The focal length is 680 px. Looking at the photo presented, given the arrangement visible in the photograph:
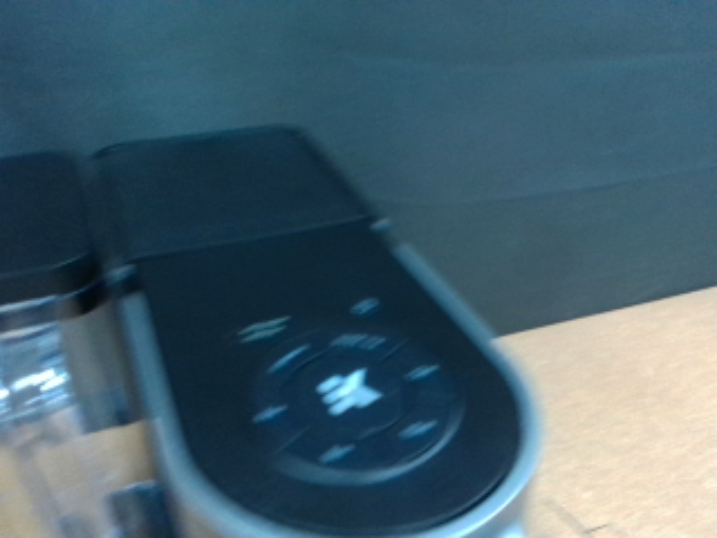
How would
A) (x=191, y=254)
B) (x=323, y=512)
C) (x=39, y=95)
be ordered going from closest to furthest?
(x=323, y=512) < (x=191, y=254) < (x=39, y=95)

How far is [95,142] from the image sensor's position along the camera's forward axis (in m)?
0.469

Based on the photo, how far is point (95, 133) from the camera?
0.465 meters

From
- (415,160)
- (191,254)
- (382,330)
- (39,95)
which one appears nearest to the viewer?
(382,330)

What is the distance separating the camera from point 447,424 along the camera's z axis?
8.18 inches

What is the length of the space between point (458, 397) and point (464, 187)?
0.375 m

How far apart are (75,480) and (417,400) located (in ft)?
0.540

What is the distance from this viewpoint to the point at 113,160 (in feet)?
1.176

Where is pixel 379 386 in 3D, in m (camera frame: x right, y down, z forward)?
(0.003, 0.038, 0.221)

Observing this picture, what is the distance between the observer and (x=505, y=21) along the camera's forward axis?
492 mm

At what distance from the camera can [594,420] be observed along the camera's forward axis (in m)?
0.627

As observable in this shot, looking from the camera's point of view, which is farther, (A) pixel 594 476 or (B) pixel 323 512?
(A) pixel 594 476

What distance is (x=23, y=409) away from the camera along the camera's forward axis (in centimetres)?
26.9

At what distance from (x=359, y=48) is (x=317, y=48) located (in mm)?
30

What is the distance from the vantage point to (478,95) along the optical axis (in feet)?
1.718

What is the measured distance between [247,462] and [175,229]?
0.139m

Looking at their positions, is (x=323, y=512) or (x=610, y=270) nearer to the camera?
(x=323, y=512)

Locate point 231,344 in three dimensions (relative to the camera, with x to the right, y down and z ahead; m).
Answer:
(-0.048, 0.026, 0.239)

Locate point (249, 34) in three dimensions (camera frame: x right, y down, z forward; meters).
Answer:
(-0.081, -0.158, 0.467)

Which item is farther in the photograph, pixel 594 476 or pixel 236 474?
pixel 594 476

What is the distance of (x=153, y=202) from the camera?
1.059ft

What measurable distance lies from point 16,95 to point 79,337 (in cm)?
21.9

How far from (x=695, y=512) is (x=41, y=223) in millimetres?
516
